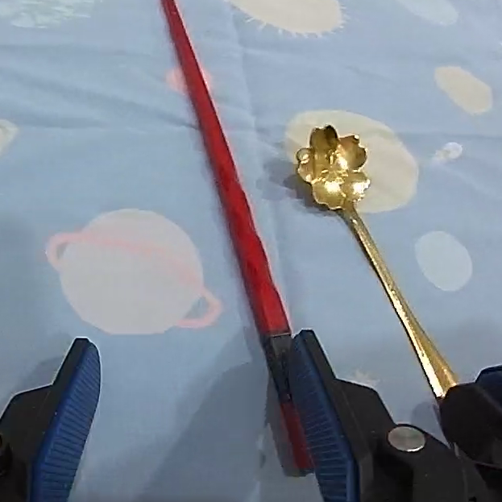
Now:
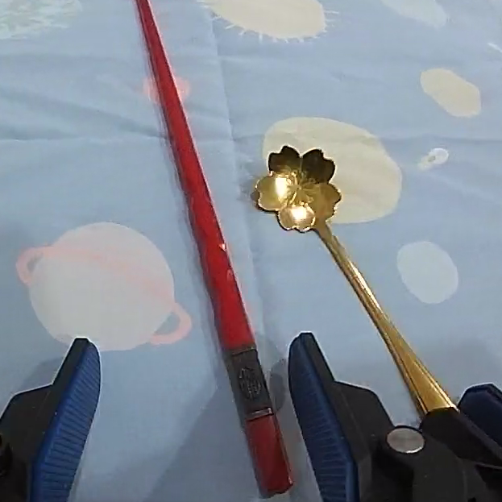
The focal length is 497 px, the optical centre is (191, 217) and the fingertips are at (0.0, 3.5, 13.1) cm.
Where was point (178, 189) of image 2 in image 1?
[207, 177]
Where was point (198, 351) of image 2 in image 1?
[226, 337]
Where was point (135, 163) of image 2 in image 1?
[162, 152]
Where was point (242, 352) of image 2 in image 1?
[276, 336]
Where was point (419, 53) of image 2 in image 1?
[430, 51]
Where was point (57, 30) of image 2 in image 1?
[78, 20]
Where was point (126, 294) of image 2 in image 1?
[155, 279]
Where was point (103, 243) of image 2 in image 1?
[132, 230]
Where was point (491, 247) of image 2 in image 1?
[501, 242]
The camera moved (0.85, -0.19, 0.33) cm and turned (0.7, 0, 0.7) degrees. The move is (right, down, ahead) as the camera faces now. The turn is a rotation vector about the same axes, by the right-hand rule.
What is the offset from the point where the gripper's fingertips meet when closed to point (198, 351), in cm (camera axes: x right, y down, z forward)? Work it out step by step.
Match in image 1: (226, 337)
Lens distortion: small
Without the rotation = (226, 337) rotated by (-0.7, 0, -0.7) degrees = (228, 343)
Disparity in x = 228 - 198 = 30 px
Pixels from centre = 228 - 191 = 37 px
Depth = (focal length × move right - pixels from centre × move ahead) / disparity = (497 × 0.85 - 37 × 0.33) / 30 = (422.45 - 12.21) / 30 = 410.24 / 30 = 13.7 cm
Right of the camera = (x - centre x) × depth / focal length = (198 - 191) × 13.7 / 497 = 0.2 cm
Down from the camera = (y - centre y) × depth / focal length = (351 - 217) × 13.7 / 497 = 3.7 cm
Offset = (right, down, depth) - fingertips = (0.2, 3.7, 13.7) - (0.0, 3.5, 13.1) = (0.2, 0.2, 0.6) cm
Between the fingers? maybe
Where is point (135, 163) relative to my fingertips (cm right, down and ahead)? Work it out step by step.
Match in image 1: (162, 152)
Lens distortion: small
Without the rotation = (162, 152) rotated by (-0.7, 0, -0.7) degrees = (161, 159)
Disparity in x = 161 - 135 = 26 px
Pixels from centre = 161 - 191 = -30 px
Depth = (focal length × move right - pixels from centre × move ahead) / disparity = (497 × 0.85 - (-30) × 0.33) / 26 = (422.45 - (-9.9)) / 26 = 432.35 / 26 = 16.6 cm
Right of the camera = (x - centre x) × depth / focal length = (135 - 191) × 16.6 / 497 = -1.9 cm
Down from the camera = (y - centre y) × depth / focal length = (163 - 217) × 16.6 / 497 = -1.8 cm
Offset = (right, down, depth) - fingertips = (-1.9, -1.8, 16.6) - (0.0, 3.5, 13.1) = (-1.9, -5.3, 3.5) cm
Between the fingers? no
